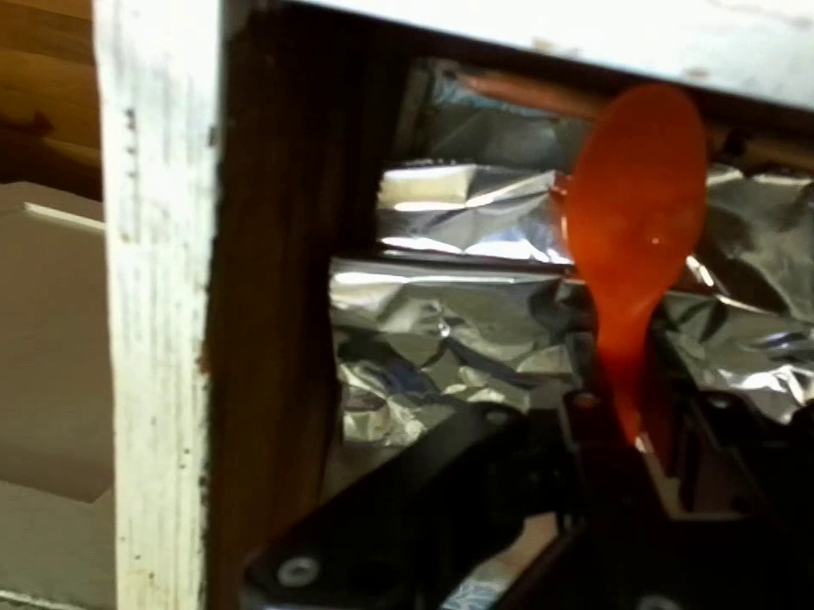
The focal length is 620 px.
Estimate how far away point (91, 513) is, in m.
0.262
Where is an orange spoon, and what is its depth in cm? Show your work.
Location: (636, 182)
Opposite edges: (565, 240), (680, 274)
Span in pixels = sqrt((680 - 565)**2 + (274 - 240)**2) = 120 px
Actual span ~ 2.8 cm
Distance from the camera = focal length * actual span / span in pixels = 620 * 2.8 / 120 = 14.5 cm
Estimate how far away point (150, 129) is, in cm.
10.3
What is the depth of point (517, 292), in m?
0.169
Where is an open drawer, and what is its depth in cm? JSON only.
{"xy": [157, 338], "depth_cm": 11.6}
